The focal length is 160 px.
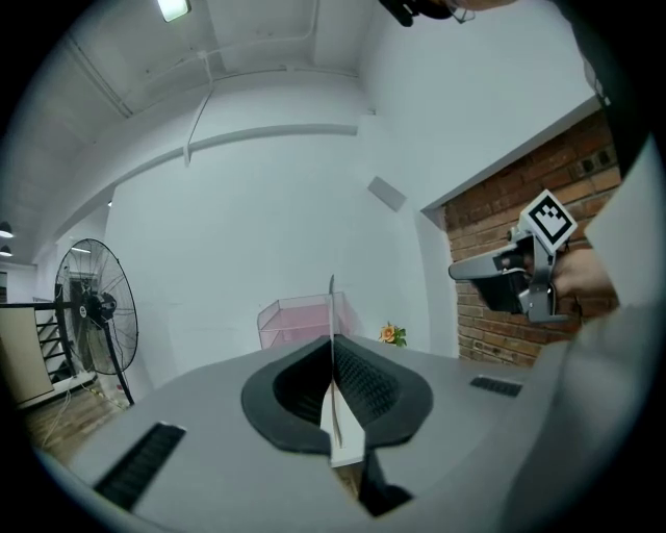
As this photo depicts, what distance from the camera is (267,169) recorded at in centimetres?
82.5

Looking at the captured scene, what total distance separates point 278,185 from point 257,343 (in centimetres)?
86.8

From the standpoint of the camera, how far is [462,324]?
0.67 metres

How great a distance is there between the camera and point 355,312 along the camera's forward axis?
0.80m

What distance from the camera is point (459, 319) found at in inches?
27.51

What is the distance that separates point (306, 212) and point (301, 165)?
332 mm

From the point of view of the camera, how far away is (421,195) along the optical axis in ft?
2.37

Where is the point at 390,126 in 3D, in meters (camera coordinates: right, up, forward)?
(0.396, 0.930, 0.824)

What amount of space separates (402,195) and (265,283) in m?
0.86

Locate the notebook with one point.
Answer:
[332,332]

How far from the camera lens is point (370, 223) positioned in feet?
2.88

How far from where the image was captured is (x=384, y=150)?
805 millimetres

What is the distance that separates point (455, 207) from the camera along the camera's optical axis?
2.218 ft

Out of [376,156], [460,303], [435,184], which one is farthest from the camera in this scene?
[376,156]

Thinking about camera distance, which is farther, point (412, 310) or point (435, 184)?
point (412, 310)

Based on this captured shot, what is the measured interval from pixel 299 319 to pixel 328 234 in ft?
1.50

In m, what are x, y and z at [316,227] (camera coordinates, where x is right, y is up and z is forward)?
(-0.082, 0.194, 0.827)

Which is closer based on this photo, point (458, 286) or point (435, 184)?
point (435, 184)

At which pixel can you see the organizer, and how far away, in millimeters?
[300,319], 716 millimeters
